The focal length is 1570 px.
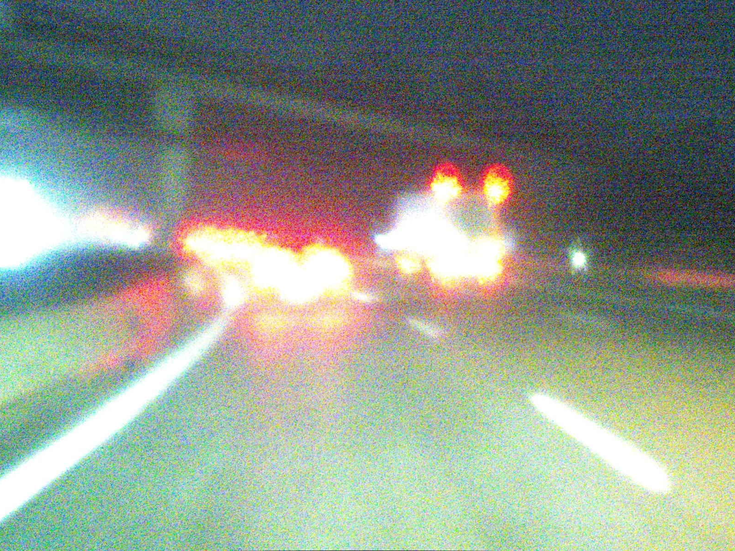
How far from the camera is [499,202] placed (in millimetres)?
67050

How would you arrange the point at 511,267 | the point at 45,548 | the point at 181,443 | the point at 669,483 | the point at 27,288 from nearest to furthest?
the point at 45,548 → the point at 669,483 → the point at 181,443 → the point at 27,288 → the point at 511,267

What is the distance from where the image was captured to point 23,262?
23.5 metres

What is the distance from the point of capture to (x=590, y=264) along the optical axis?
226 ft

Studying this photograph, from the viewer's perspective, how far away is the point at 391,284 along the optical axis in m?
35.5

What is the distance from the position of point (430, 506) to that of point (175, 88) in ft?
153

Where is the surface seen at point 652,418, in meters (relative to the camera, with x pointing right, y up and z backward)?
(2.66, -1.33, -14.71)

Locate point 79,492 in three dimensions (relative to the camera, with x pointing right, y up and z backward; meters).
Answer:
(-1.84, -1.38, -10.03)

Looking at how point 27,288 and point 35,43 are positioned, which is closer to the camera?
point 27,288

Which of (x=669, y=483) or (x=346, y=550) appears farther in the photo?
(x=669, y=483)

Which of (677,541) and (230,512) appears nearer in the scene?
(677,541)

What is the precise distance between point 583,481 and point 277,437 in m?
3.02

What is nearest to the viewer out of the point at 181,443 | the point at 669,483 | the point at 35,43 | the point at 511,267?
the point at 669,483

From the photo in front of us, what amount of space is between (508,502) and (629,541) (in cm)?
148

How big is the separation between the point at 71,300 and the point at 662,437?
9710mm

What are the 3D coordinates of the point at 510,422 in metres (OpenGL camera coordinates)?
(1.29, -1.32, -14.25)

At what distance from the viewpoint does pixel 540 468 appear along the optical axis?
36.9ft

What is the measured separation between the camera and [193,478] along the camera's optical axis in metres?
10.4

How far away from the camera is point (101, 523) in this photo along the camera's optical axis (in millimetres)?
8774

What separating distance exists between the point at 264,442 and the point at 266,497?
2733mm

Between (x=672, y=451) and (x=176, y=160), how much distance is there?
45242 millimetres

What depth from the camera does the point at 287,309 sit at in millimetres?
35484

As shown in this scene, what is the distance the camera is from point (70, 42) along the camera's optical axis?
48.5 metres
